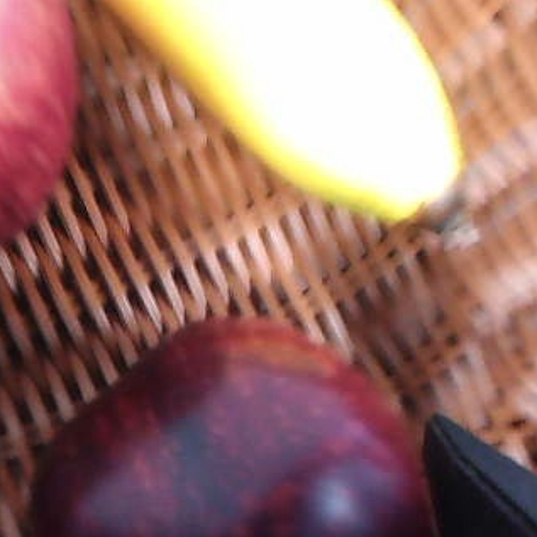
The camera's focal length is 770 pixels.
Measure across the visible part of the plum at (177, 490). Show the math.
Actual span ~ 5.6 cm
Endpoints: (34, 490), (427, 490)
Apparent span = 427 - 34 = 393 px
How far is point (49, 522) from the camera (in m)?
0.108
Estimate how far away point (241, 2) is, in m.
0.134
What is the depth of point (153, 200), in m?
0.171
